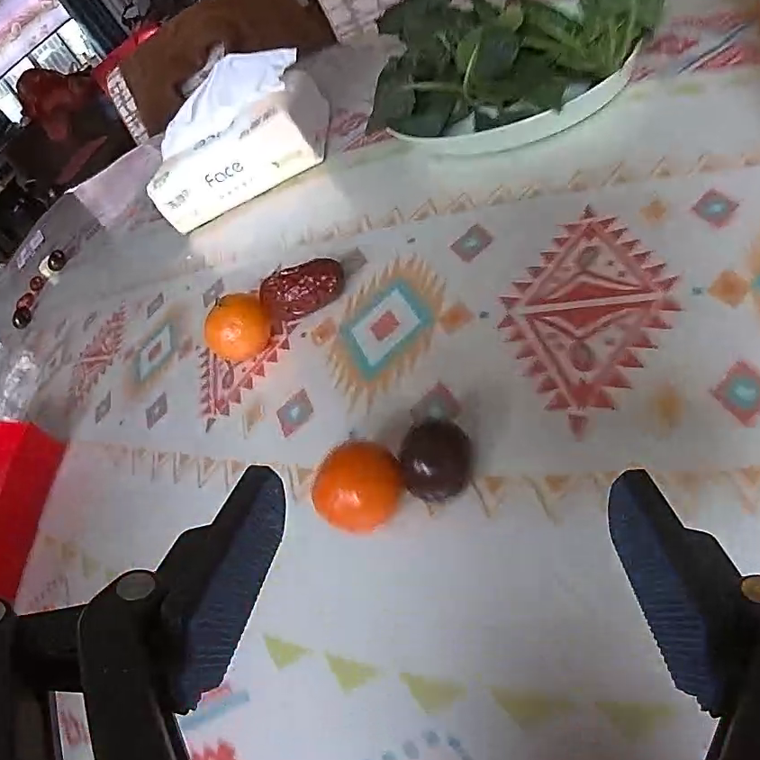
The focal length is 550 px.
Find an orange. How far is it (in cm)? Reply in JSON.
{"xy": [357, 484], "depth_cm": 17.1}
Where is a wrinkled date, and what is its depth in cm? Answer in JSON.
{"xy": [303, 286], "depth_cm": 26.7}
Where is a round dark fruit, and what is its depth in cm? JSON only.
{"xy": [438, 460], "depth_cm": 17.3}
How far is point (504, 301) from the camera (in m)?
0.231
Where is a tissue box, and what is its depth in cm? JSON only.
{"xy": [238, 140], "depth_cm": 36.2}
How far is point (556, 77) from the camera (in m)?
0.251
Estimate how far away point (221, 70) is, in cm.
37.5
